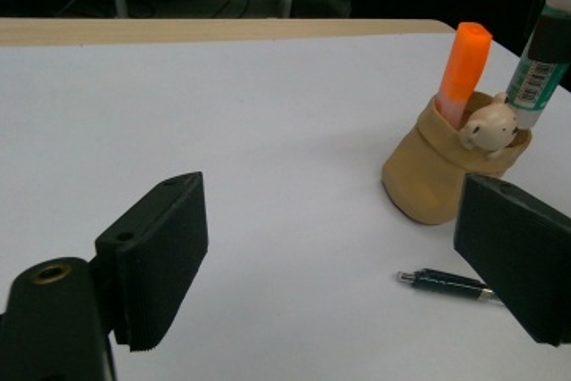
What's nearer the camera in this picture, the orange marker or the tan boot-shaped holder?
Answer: orange marker
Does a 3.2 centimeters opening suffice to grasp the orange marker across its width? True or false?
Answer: True.
